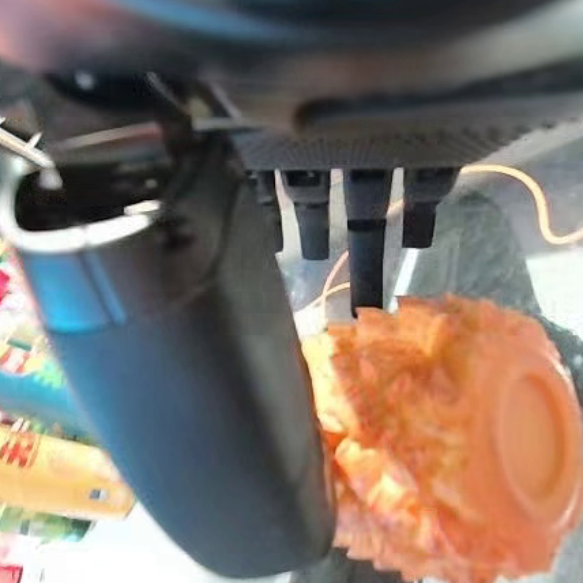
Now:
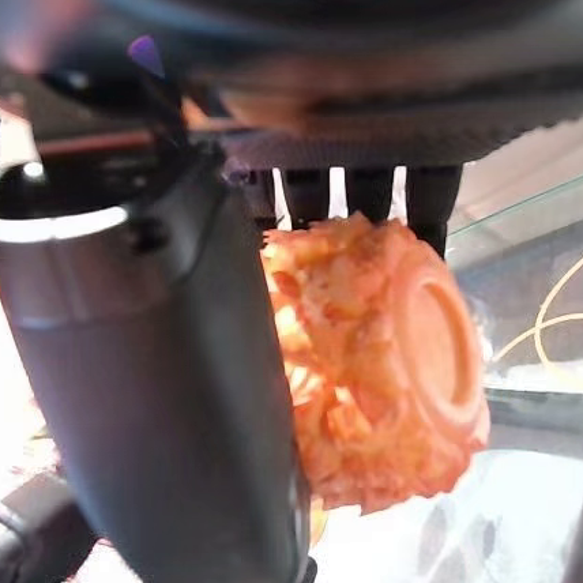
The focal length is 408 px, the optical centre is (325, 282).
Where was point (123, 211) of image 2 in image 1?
moved
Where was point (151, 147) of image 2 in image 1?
on the gripper
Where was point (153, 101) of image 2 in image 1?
on the gripper
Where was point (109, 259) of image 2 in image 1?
on the gripper
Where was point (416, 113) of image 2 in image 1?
on the gripper
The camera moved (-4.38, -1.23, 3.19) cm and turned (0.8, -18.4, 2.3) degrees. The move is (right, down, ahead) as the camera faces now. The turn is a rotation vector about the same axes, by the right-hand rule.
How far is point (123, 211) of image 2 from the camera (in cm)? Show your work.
Match in image 1: it moved, so can't triangulate
Depth by eye: about 4.6 cm
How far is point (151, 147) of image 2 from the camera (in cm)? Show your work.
Match in image 1: it moves with the camera, so can't triangulate
Depth by eye: about 5.2 cm
